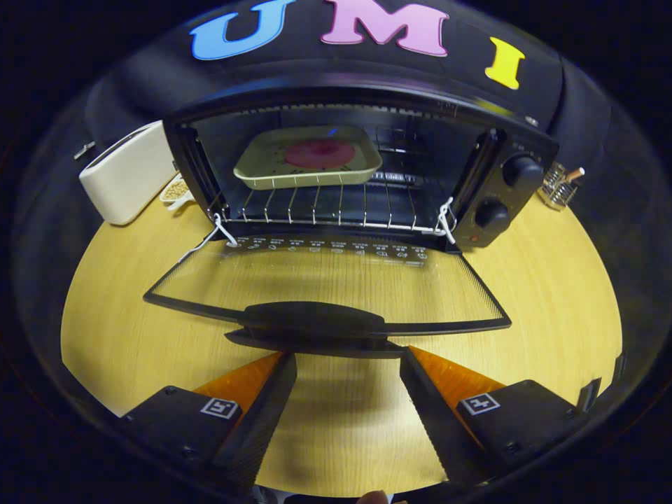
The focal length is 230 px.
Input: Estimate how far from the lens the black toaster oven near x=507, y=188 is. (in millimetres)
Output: 152 mm, roughly.
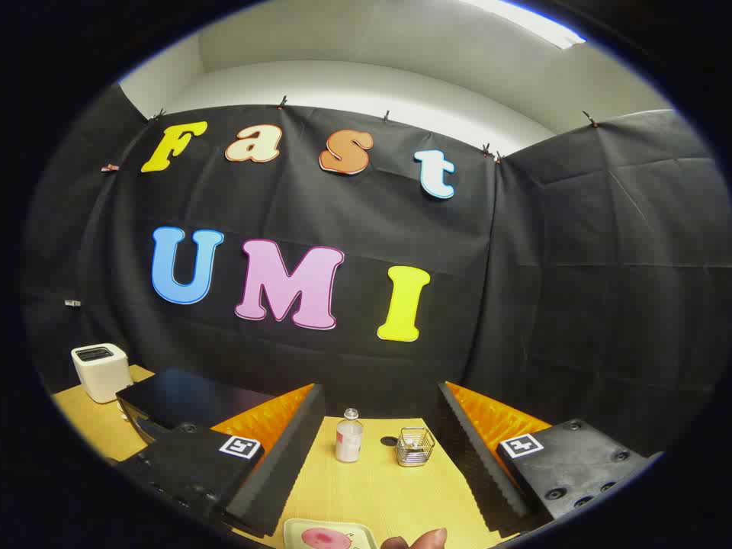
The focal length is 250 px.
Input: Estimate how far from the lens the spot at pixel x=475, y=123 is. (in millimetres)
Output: 1053 mm, roughly.
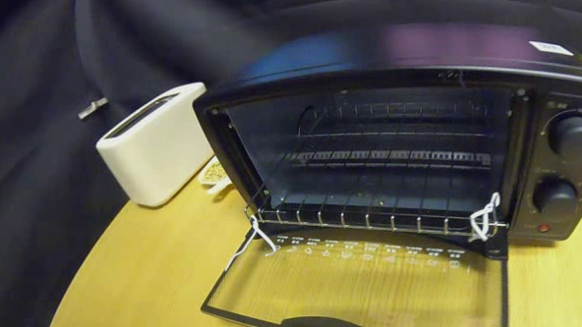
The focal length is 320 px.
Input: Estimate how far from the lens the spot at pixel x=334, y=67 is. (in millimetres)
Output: 234 mm, roughly.
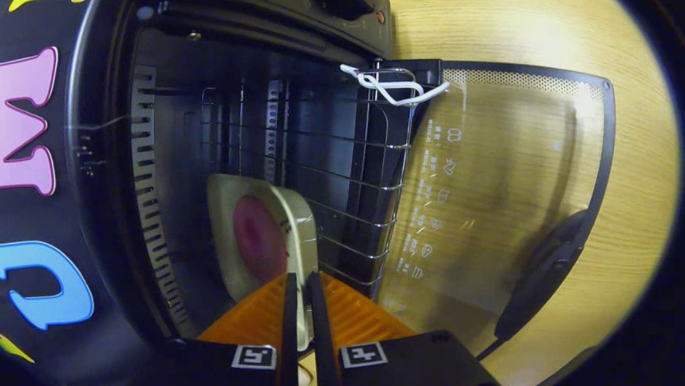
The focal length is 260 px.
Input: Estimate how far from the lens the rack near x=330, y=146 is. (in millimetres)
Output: 205 mm, roughly.
